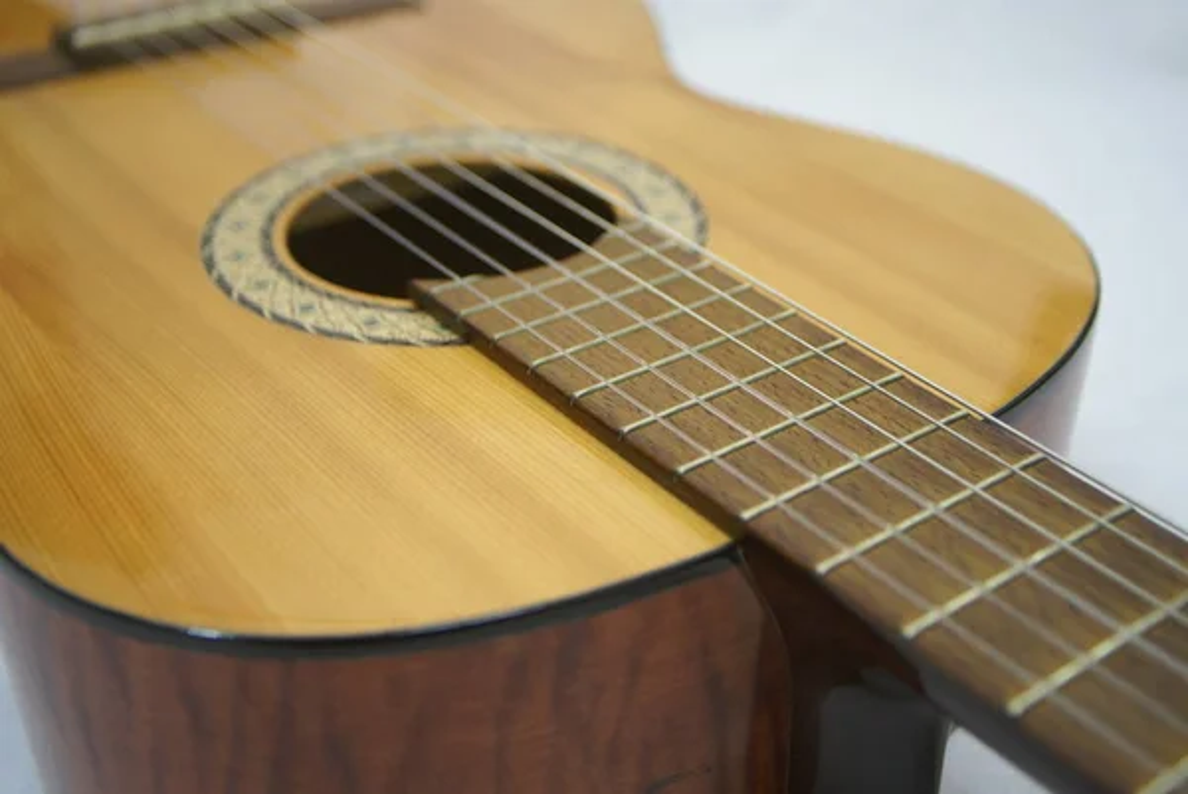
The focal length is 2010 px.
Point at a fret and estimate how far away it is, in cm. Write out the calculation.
Location: (789, 424)
Edge pixels: (678, 472), (899, 377)
Apparent size = sqrt((899 - 678)**2 + (472 - 377)**2) = 241 px
Physical size ~ 5.1 cm
Distance from the camera = focal length * physical size / apparent size = 2010 * 5.1 / 241 = 42.5 cm
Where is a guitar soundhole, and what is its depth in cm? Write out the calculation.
Location: (448, 230)
Edge pixels: (290, 242), (610, 206)
Apparent size = sqrt((610 - 290)**2 + (242 - 206)**2) = 322 px
Physical size ~ 9.4 cm
Distance from the camera = focal length * physical size / apparent size = 2010 * 9.4 / 322 = 58.7 cm
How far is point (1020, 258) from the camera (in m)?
0.509
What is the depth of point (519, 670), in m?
0.388
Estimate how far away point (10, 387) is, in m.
0.463
